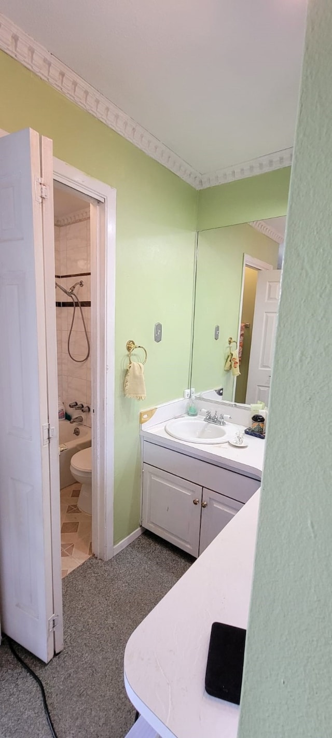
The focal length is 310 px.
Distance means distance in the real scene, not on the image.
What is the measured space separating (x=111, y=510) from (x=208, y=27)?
223 centimetres

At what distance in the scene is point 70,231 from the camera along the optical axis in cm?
290

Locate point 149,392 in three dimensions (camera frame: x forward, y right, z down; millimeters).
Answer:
(2029, -108, 157)

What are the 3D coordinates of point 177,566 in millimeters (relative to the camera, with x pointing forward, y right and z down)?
(1866, 68, 1195)

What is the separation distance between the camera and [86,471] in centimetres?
221

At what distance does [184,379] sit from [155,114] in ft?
5.22

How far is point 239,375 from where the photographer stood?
2.18 metres

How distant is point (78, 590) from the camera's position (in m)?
1.67

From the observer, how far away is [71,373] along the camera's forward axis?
3.12 m

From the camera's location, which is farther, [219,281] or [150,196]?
[219,281]

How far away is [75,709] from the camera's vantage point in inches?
45.5

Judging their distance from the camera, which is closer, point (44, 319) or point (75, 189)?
point (44, 319)

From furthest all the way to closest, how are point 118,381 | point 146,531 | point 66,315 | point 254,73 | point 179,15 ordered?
point 66,315 → point 146,531 → point 118,381 → point 254,73 → point 179,15

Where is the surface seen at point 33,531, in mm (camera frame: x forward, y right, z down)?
(1194, -514, 630)

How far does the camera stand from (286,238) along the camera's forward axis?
292 mm

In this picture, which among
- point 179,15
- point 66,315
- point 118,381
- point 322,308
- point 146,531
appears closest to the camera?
point 322,308

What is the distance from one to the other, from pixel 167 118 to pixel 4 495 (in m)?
1.92

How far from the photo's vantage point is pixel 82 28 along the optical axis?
1.09 m

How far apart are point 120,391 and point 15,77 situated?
142 cm

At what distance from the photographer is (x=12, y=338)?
112 centimetres

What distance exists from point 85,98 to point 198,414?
6.34 feet

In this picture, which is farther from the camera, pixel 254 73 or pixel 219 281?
pixel 219 281

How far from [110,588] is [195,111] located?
2.50 metres
